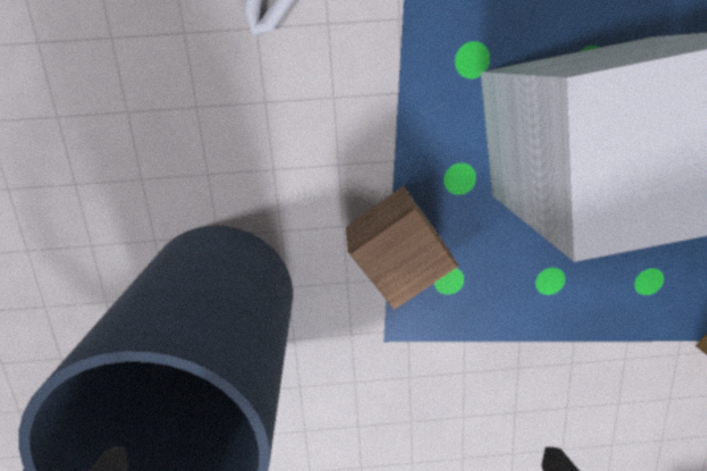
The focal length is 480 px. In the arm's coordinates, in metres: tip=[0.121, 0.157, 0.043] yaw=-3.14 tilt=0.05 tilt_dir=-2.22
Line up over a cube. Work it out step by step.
Cube: at (398, 248)
Going straight down, the gripper lands at: (332, 262)
Gap right in the picture ≈ 0.026 m
Gap up in the picture ≈ 0.021 m
Picture right, in the arm's axes = (cos(yaw), sin(yaw)) = (cos(-3.14), sin(-3.14)) = (-1.000, -0.002)
Picture up, in the arm's axes = (-sin(yaw), cos(yaw)) = (0.002, -1.000)
Move = gap right × picture right + gap up × picture up = 0.026 × (-1.000, -0.002) + 0.021 × (0.002, -1.000) = (-0.026, -0.021) m
Goal = tip + move = (0.121, 0.157) + (-0.026, -0.021) = (0.095, 0.136) m
Length of the move = √((-0.026)² + (-0.021)²) = 0.033 m
Lined up before the move (within 0.02 m)? 0.033 ≥ 0.02, so no
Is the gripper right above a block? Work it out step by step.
Block: at (637, 140)
Going straight down, the gripper lands at: (332, 262)
Gap right in the picture ≈ 0.086 m
Gap up in the picture ≈ 0.072 m
Picture right, in the arm's axes = (cos(yaw), sin(yaw)) = (cos(-3.14), sin(-3.14)) = (-1.000, -0.002)
Picture up, in the arm's axes = (-sin(yaw), cos(yaw)) = (0.002, -1.000)
Move = gap right × picture right + gap up × picture up = 0.086 × (-1.000, -0.002) + 0.072 × (0.002, -1.000) = (-0.086, -0.072) m
Goal = tip + move = (0.121, 0.157) + (-0.086, -0.072) = (0.035, 0.085) m
Length of the move = √((-0.086)² + (-0.072)²) = 0.112 m
Lined up (within 0.02 m)? 0.112 ≥ 0.02, so no
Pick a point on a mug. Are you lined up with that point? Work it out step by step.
Mug: at (168, 412)
Going straight down, the gripper lands at: (332, 262)
Gap right in the picture ≈ -0.066 m
Gap up in the picture ≈ -0.044 m
Picture right, in the arm's axes = (cos(yaw), sin(yaw)) = (cos(-3.14), sin(-3.14)) = (-1.000, -0.002)
Picture up, in the arm's axes = (-sin(yaw), cos(yaw)) = (0.002, -1.000)
Move = gap right × picture right + gap up × picture up = -0.066 × (-1.000, -0.002) + (-0.044) × (0.002, -1.000) = (0.066, 0.044) m
Goal = tip + move = (0.121, 0.157) + (0.066, 0.044) = (0.187, 0.201) m
Length of the move = √(0.066² + 0.044²) = 0.079 m
Lined up (within 0.02 m)? 0.079 ≥ 0.02, so no
